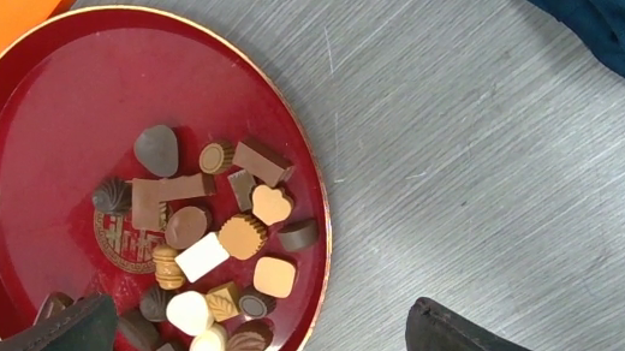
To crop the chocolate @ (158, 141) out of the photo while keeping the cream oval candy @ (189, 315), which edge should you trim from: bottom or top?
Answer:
top
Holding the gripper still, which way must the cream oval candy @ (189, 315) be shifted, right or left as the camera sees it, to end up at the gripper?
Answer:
right
